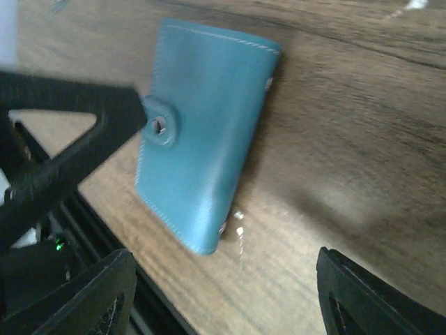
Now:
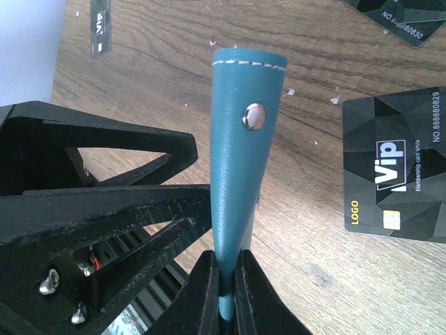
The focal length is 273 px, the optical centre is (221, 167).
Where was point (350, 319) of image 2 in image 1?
out of view
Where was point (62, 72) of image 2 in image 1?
[24, 40]
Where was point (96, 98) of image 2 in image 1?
[63, 69]
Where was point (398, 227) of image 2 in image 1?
out of view
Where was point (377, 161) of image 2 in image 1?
out of view
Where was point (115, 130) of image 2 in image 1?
moved
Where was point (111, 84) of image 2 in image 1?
[78, 46]
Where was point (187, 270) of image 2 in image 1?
[198, 329]
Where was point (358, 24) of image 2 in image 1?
out of view
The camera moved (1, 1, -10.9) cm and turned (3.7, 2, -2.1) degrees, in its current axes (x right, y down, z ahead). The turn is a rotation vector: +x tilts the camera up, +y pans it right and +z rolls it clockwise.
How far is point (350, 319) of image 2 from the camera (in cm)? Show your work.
Same point in image 1: out of view, so can't triangulate
Depth by eye ≈ 17.8 cm
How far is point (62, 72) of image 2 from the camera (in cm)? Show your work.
Same point in image 1: (24, 40)
Lens distortion: small
Corrected for the turn = (24, 40) rotated by (-3.7, -2, 2.1) degrees = (20, 51)
Shift in x = 20 − 62 = -42 px
Pixels from centre = 20 − 221 = -201 px
Depth = (focal length × move right − pixels from centre × move ahead) / shift = (273 × 1 − (-201) × (-10.9)) / (-42) = (273 − 2190.9) / (-42) = -1917.9 / (-42) = 45.7 cm
